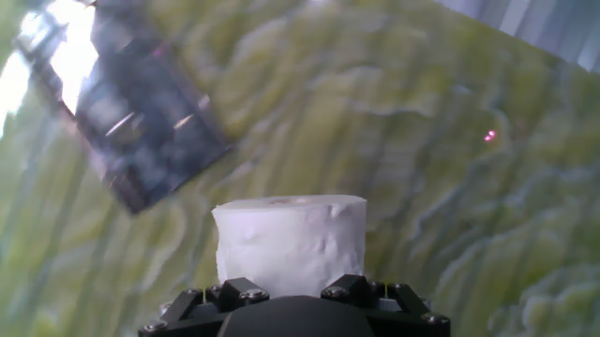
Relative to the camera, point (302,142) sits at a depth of 370 millimeters.
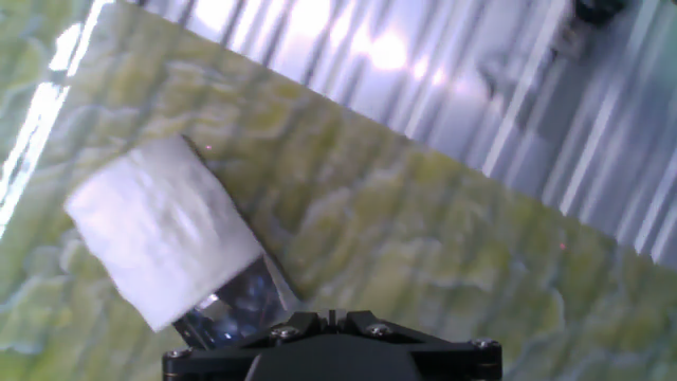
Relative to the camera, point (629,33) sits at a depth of 443 millimeters.
